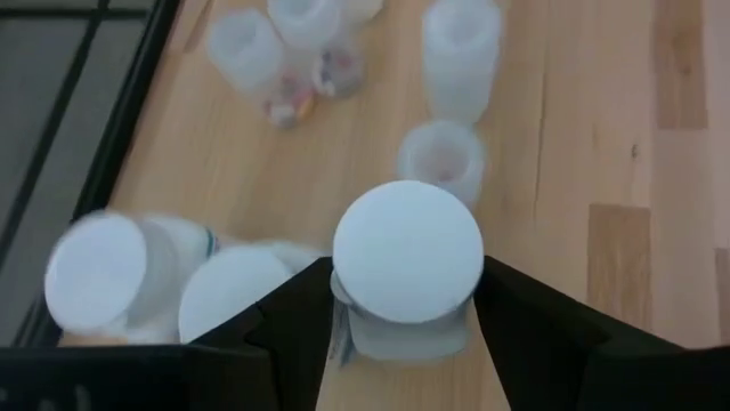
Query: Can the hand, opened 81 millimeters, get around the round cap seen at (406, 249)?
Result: yes
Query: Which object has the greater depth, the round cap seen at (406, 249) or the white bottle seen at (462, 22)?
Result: the white bottle
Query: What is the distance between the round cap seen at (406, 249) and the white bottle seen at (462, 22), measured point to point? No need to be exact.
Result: 105 millimeters
